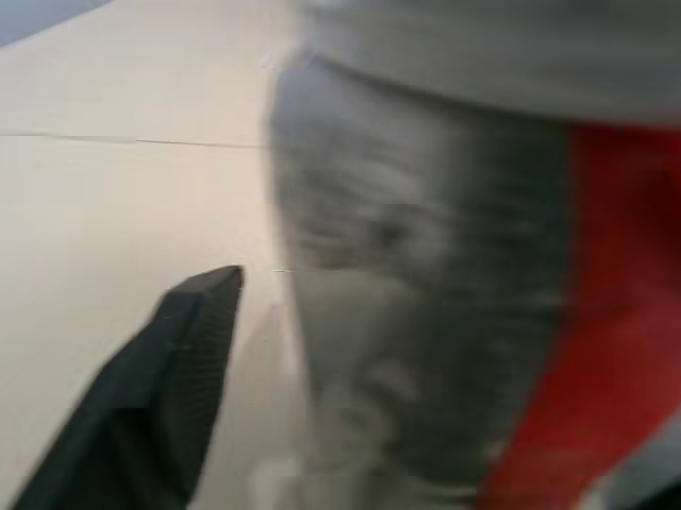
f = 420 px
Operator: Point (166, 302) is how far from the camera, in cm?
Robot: 7.4cm or so.
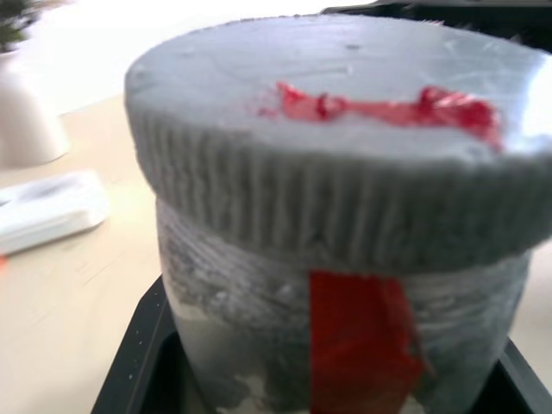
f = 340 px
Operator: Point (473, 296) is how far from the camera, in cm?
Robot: 5.7cm or so.
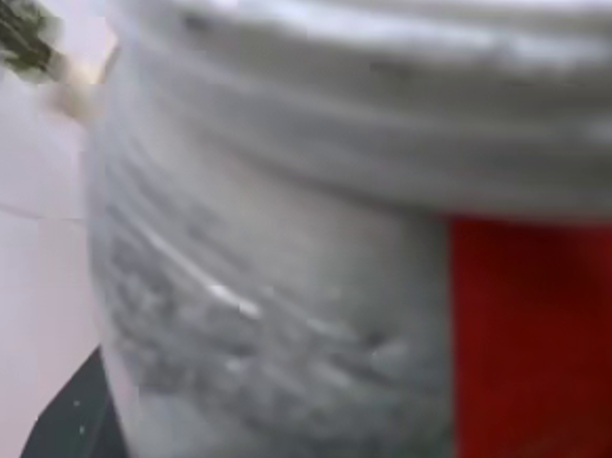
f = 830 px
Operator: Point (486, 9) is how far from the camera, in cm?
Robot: 6.8cm or so.
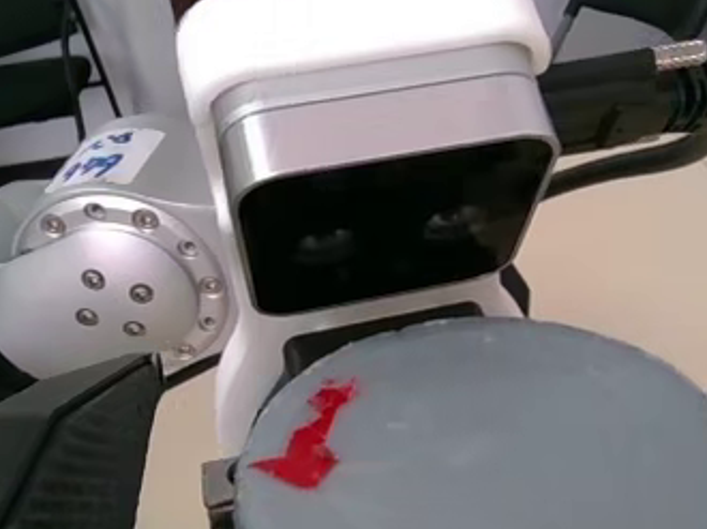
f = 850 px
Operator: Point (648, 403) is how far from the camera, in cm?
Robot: 7.7cm or so.
